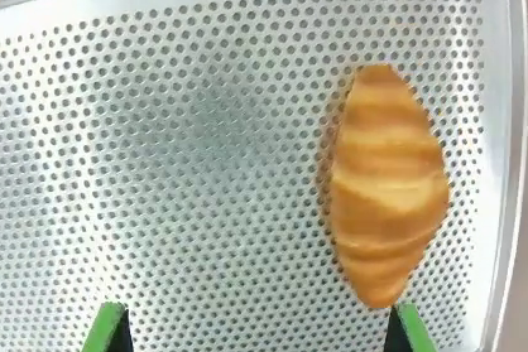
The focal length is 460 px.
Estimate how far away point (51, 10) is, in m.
0.23
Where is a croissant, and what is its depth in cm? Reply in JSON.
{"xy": [387, 184], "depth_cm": 22.5}
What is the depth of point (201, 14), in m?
0.24
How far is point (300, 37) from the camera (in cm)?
24.7
